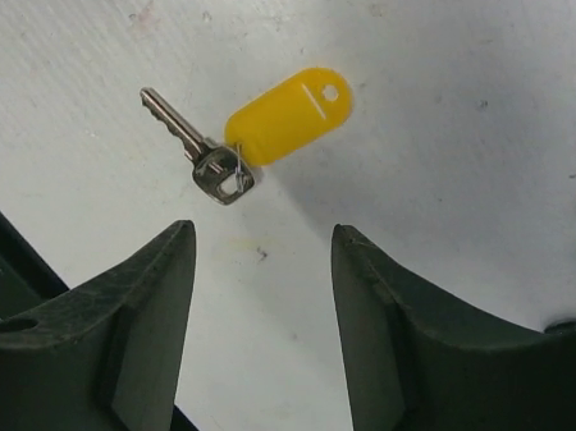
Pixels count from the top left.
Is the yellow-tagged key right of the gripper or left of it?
Right

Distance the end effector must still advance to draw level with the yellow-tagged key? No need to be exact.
0.04 m

